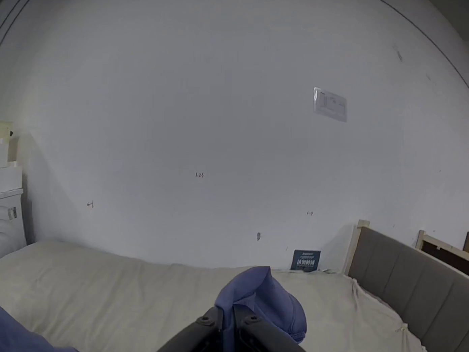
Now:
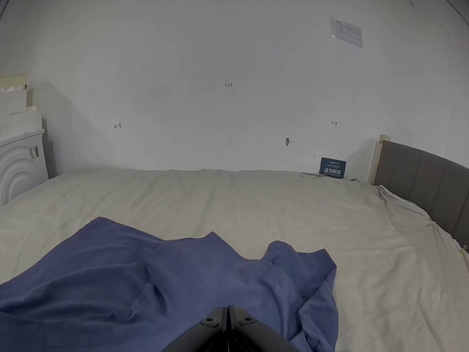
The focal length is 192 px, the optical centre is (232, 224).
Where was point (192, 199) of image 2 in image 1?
[147, 324]
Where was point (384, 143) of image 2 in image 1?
[362, 229]
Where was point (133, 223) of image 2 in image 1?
out of view
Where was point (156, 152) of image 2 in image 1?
[126, 238]
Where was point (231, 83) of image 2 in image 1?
[202, 173]
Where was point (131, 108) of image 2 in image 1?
[103, 189]
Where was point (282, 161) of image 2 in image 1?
[252, 256]
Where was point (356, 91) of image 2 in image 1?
[336, 175]
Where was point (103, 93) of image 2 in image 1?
[78, 165]
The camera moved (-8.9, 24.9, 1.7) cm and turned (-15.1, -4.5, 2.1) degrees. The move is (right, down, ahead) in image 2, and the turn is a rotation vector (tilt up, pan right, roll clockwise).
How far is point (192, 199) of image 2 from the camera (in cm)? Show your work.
In image 1: (147, 324)
Lens distortion: too large to triangulate
Estimated depth ≈ 57.8 cm
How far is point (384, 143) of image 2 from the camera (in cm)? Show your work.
In image 1: (362, 229)
Lens distortion: too large to triangulate
Estimated depth ≈ 84.4 cm
